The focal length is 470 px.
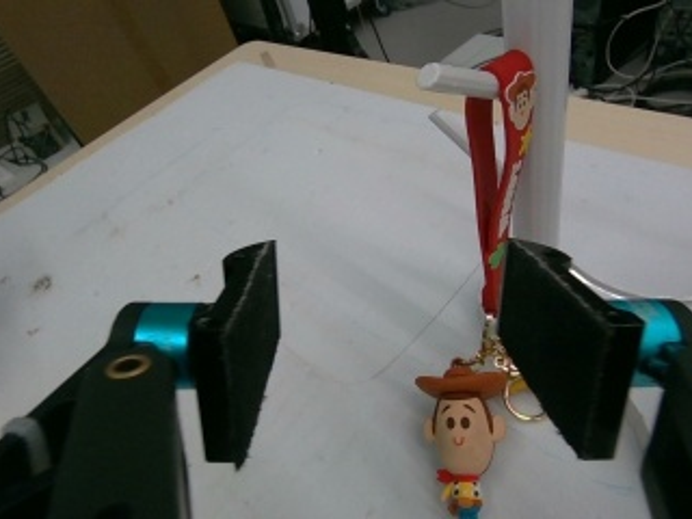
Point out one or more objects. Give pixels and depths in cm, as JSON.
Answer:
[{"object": "cowboy figure keychain", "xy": [461, 431], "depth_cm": 19.7}, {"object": "red strap", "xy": [504, 184], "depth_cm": 16.3}]

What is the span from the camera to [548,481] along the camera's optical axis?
0.20 metres

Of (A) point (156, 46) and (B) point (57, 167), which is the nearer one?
(B) point (57, 167)

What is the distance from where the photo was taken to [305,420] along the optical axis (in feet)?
0.80

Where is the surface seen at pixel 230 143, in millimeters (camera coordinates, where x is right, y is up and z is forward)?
(-115, 115, 466)

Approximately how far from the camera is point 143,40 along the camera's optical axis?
1731mm

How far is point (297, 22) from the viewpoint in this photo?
1.57m

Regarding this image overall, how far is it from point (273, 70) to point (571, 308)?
1.801ft

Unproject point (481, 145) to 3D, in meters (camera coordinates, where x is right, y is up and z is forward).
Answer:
(0.045, 0.038, 0.158)

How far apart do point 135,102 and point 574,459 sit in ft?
6.60

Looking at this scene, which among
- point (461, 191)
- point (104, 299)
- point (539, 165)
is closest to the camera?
point (539, 165)

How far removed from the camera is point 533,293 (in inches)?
3.58

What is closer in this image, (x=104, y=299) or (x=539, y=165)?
(x=539, y=165)

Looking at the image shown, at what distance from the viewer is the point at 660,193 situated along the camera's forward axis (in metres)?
0.28

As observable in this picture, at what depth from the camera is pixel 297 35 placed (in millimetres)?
1581

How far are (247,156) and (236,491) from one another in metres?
0.30

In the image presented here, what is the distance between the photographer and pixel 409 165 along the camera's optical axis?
1.188 feet

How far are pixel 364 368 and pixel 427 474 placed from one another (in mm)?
64
